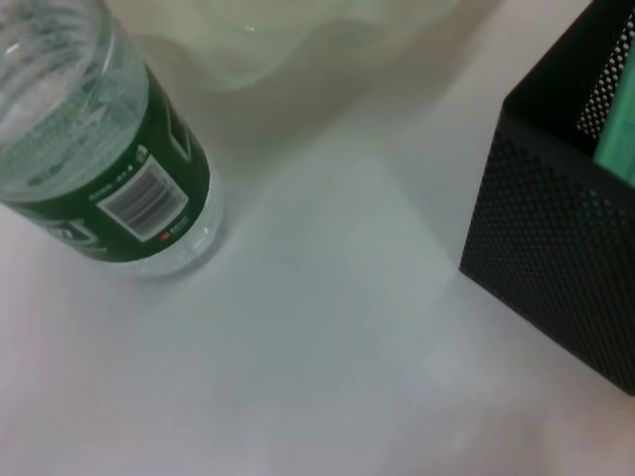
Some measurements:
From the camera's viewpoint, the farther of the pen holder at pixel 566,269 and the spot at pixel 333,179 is the spot at pixel 333,179.
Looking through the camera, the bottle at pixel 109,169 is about 16.3cm away.
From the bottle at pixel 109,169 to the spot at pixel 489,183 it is 10.1cm.
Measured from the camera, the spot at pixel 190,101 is 26.5cm away.
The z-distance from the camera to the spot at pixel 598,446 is 19.5cm.
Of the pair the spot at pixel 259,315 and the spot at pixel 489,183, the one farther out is the spot at pixel 259,315.
